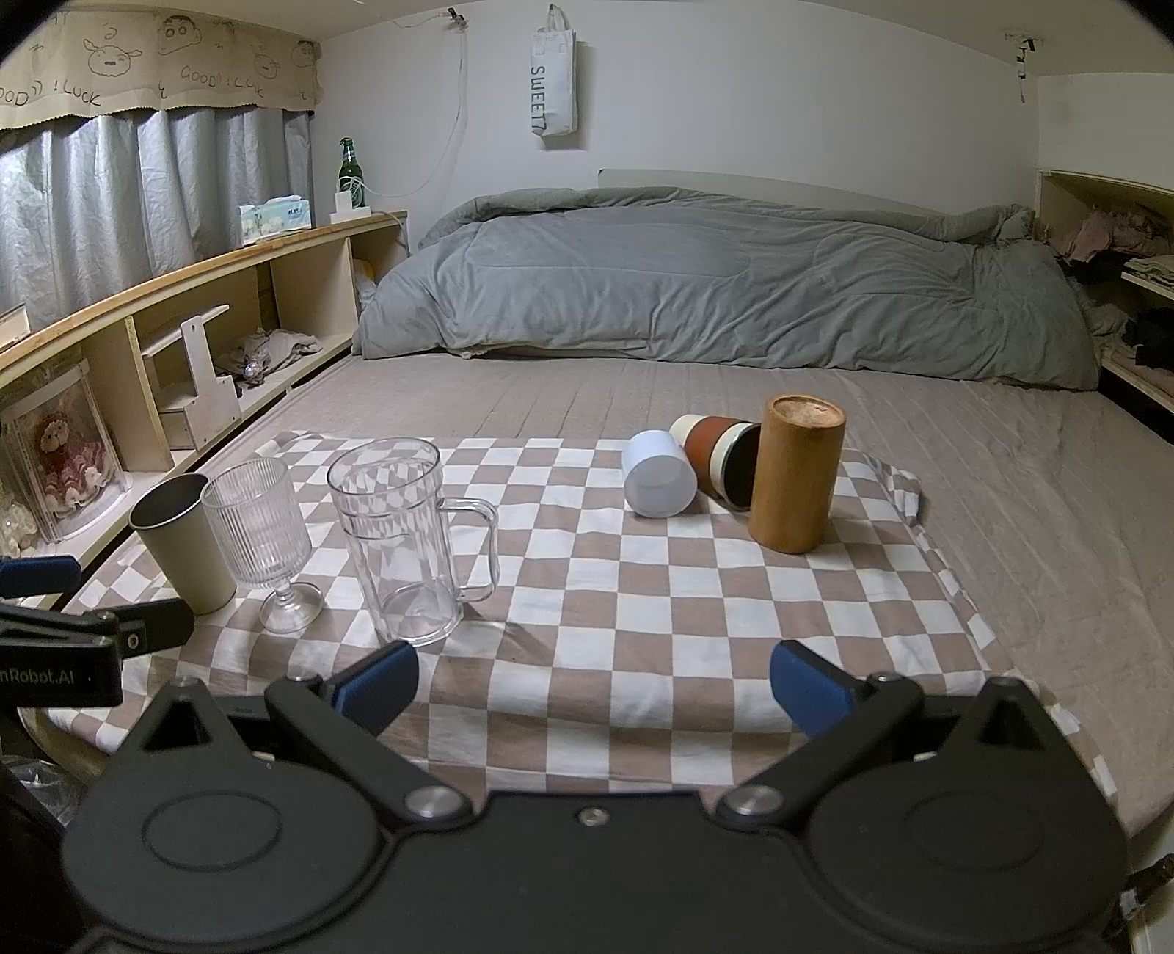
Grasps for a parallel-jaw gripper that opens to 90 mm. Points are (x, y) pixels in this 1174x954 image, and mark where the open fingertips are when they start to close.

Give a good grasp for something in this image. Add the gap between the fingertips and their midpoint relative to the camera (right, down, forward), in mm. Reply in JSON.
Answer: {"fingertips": [[332, 510], [456, 494]], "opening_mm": 88, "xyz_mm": [-136, -5, 343]}

